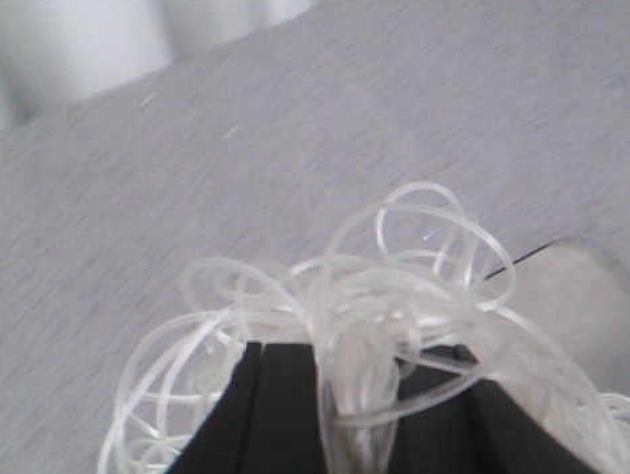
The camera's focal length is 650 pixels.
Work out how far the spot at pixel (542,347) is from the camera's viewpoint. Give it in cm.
29.7 cm
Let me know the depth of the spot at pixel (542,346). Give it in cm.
29.8 cm
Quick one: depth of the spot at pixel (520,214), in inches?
15.8 in
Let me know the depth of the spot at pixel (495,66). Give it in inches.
19.6 in
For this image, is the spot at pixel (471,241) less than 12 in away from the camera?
no
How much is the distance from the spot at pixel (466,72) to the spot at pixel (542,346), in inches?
10.5 in
